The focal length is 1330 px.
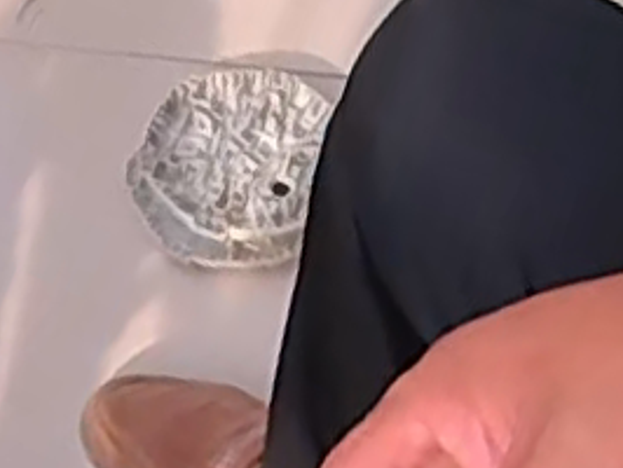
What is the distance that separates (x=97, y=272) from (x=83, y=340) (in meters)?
0.05

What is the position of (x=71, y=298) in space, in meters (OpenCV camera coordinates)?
(-0.168, 0.045, 0.928)

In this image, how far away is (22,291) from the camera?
0.93 m

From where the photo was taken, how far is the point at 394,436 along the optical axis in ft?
1.03

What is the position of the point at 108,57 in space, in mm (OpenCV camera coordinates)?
(-169, -147, 1089)

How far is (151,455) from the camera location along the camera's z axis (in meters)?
0.83

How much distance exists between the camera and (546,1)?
1.518 ft

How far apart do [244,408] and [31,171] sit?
0.28 metres

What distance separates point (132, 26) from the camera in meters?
1.11

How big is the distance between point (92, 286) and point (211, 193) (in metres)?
0.11

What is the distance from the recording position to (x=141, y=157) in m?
0.95

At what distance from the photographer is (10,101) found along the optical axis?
103.7 centimetres

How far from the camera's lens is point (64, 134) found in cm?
102.7

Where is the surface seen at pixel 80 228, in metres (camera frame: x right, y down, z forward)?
(-0.167, -0.004, 0.958)

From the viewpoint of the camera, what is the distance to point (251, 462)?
78.0 centimetres
